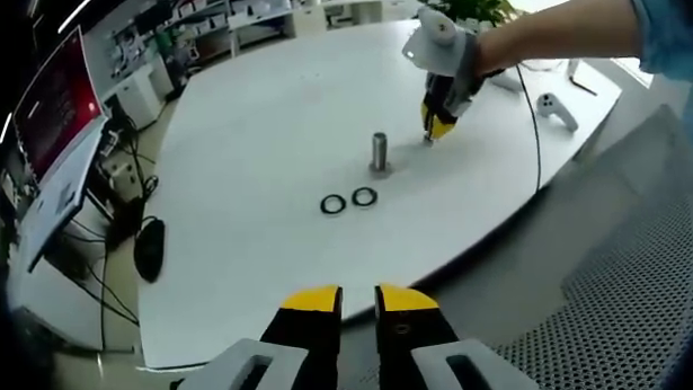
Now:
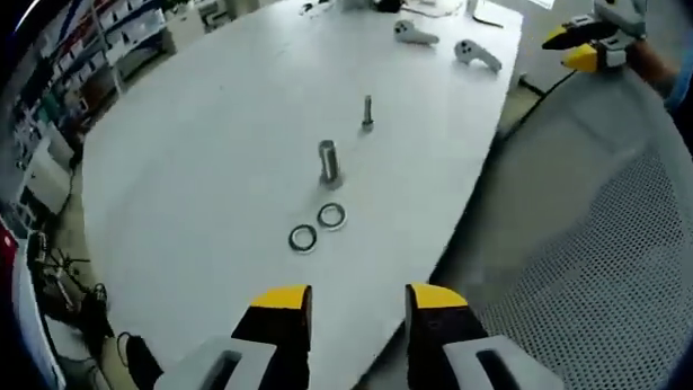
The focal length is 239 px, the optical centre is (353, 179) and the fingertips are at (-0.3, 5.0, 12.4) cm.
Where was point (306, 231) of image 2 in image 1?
[337, 200]
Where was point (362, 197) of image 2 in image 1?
[399, 192]
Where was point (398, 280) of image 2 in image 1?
[397, 269]
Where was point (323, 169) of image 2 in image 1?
[373, 158]
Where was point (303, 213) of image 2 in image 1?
[341, 187]
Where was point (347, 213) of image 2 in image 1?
[380, 200]
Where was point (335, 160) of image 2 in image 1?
[385, 153]
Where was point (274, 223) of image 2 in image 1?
[315, 187]
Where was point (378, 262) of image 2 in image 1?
[386, 247]
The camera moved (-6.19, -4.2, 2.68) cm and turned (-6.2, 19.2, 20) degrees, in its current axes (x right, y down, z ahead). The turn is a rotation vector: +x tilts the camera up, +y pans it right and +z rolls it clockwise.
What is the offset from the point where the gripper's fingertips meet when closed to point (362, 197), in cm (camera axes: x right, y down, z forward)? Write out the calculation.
Match in image 1: (399, 192)
Lens distortion: small
With the camera's turn undone = (399, 192) rotated by (6.2, -19.2, -20) degrees = (317, 164)
Parallax in x = 317 - 362 = -45 px
Pixels from centre = 317 - 353 = -36 px
Depth = (focal length * move right - pixels from centre * move ahead) / parallax = (239 * (-6.19) - (-36) * 2.68) / (-45) = (-1479.41 - (-96.48)) / (-45) = -1382.93 / (-45) = 30.7 cm
Right of the camera = (x - centre x) * depth / focal length = (362 - 353) * 30.7 / 239 = 1.2 cm
Down from the camera = (y - centre y) * depth / focal length = (197 - 179) * 30.7 / 239 = 2.3 cm
From the fingertips = (right, down, depth) - fingertips = (1.2, 2.3, 30.7) - (-0.3, 5.0, 12.4) = (1.5, -2.7, 18.3) cm
Would closing now pinch that exact spot? no
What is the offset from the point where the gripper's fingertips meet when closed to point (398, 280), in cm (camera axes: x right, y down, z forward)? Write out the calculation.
Match in image 1: (397, 269)
Lens distortion: small
With the camera's turn undone = (397, 269) rotated by (6.2, -19.2, -20) degrees = (340, 233)
Parallax in x = 340 - 398 = -58 px
Pixels from centre = 340 - 353 = -13 px
Depth = (focal length * move right - pixels from centre * move ahead) / parallax = (239 * (-6.19) - (-13) * 2.68) / (-58) = (-1479.41 - (-34.84)) / (-58) = -1444.57 / (-58) = 24.9 cm
Right of the camera: about 5.0 cm
Down from the camera: about 11.3 cm
From the fingertips = (right, down, depth) - fingertips = (5.0, 11.3, 24.9) - (-0.3, 5.0, 12.4) = (5.3, 6.3, 12.5) cm
Would closing now pinch that exact spot? no
